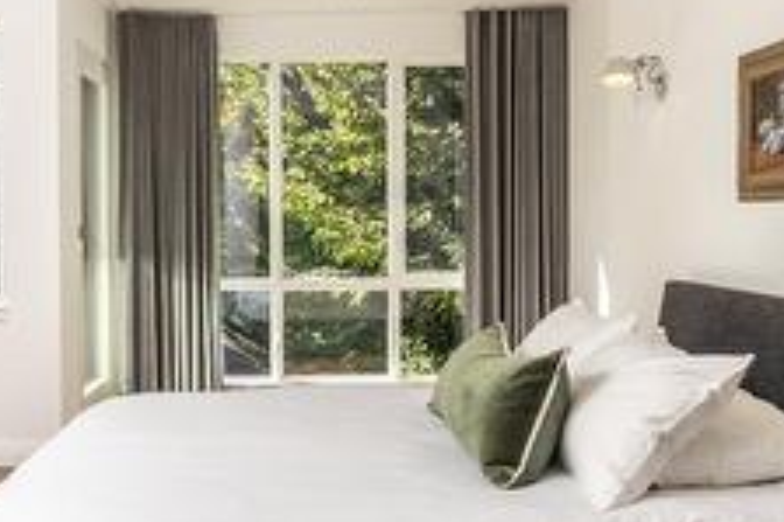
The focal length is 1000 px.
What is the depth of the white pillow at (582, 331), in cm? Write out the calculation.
Edge pixels: (514, 351), (636, 318)
Real size ≈ 40.2 cm
Apparent size = √((636 - 514)² + (351 - 318)²) = 126 px
Distance = focal length · real size / apparent size = 1000 · 40.2 / 126 = 319.0 cm
